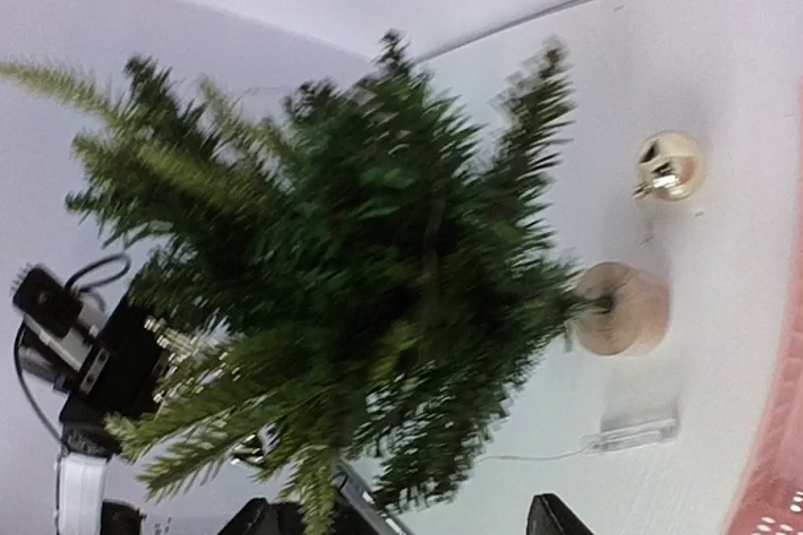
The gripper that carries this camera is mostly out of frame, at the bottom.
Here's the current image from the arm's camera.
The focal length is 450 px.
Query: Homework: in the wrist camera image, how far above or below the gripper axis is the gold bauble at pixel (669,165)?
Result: up: 4.3 centimeters
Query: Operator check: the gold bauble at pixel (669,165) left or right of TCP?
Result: right
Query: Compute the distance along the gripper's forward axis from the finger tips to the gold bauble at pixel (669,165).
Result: 24.6 centimeters
